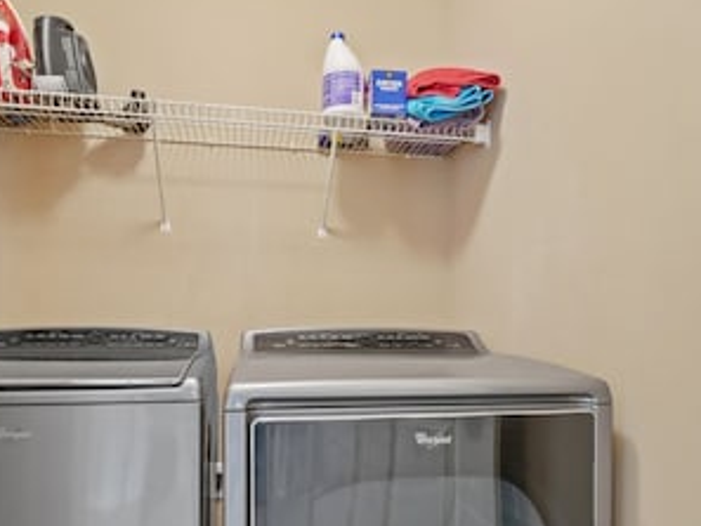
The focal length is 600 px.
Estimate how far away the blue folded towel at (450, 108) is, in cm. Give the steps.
Opposite edges: (406, 115), (494, 97)
Physical span ≈ 26.4 cm
Span in pixels = √((494 - 406)² + (115 - 97)²) = 90 px
Distance = focal length · physical span / span in pixels = 600 · 26.4 / 90 = 176.0 cm
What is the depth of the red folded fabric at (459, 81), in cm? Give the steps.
Opposite edges: (408, 82), (501, 78)
Physical span ≈ 27.7 cm
Span in pixels = √((501 - 408)² + (82 - 78)²) = 93 px
Distance = focal length · physical span / span in pixels = 600 · 27.7 / 93 = 178.7 cm
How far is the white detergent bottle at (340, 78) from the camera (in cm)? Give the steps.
Opposite edges: (341, 31), (339, 114)
Physical span ≈ 26.3 cm
Span in pixels = √((341 - 339)² + (114 - 31)²) = 83 px
Distance = focal length · physical span / span in pixels = 600 · 26.3 / 83 = 190.1 cm
